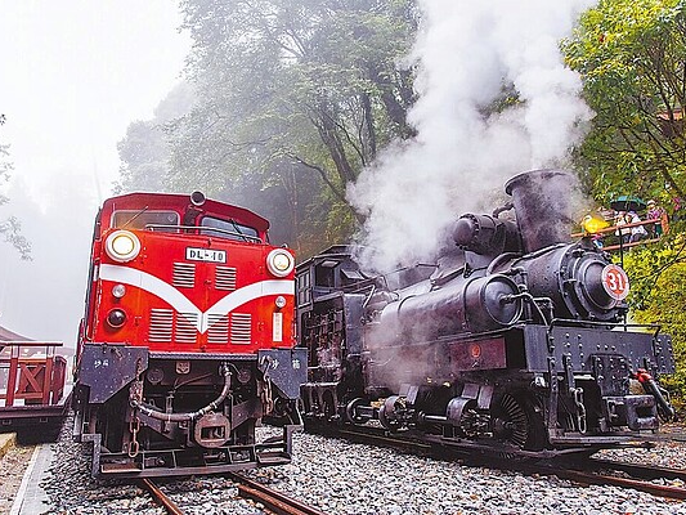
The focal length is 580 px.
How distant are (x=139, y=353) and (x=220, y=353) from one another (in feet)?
2.65

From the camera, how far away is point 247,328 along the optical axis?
5.78 meters

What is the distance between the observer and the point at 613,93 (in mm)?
7517

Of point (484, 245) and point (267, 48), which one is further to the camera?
point (267, 48)

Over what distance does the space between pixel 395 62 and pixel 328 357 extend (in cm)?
1075

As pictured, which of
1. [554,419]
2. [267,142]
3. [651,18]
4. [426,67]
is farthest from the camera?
[267,142]

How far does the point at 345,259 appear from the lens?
1137cm

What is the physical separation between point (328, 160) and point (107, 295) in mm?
17927

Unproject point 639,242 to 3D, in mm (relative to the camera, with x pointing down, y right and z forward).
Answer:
(-295, 5888, 11681)

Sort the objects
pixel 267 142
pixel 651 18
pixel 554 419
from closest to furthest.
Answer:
pixel 554 419
pixel 651 18
pixel 267 142

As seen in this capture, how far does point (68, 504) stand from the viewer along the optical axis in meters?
4.69

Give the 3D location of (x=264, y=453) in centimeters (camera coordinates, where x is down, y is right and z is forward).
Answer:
(197, -79, 580)

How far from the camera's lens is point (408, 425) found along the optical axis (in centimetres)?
793

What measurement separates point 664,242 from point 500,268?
359 cm

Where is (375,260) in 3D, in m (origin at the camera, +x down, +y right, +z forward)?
(0.06, 0.64, 11.54)

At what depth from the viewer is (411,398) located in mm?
7637

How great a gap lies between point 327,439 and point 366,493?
4340 mm

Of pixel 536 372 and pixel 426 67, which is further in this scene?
pixel 426 67

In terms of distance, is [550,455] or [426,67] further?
[426,67]

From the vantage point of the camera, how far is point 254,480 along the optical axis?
5583 millimetres

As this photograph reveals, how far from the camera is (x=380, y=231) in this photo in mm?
11826

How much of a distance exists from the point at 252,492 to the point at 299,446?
361 centimetres

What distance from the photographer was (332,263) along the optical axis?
1133 centimetres
